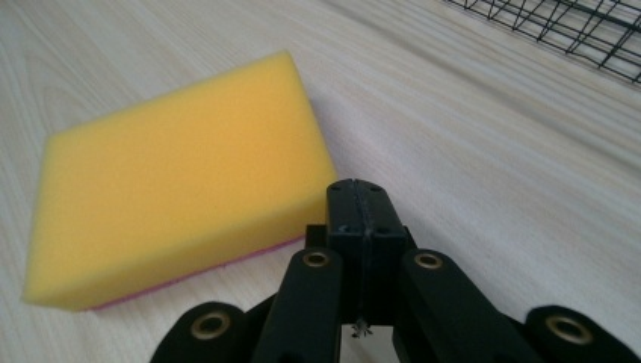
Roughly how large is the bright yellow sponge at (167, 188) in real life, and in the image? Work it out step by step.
Physical span: about 11.1 cm
Endpoints: (31, 238), (320, 133)
Span in pixels = sqrt((320 - 31)^2 + (238 - 133)^2) = 307 px
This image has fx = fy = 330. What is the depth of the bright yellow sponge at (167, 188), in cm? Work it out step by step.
Depth = focal length * physical span / span in pixels = 330 * 11.1 / 307 = 11.9 cm
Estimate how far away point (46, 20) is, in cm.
23.3
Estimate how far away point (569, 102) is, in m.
0.136
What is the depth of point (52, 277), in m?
0.109
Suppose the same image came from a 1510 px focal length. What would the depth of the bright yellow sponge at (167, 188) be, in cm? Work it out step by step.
Depth = focal length * physical span / span in pixels = 1510 * 11.1 / 307 = 54.6 cm
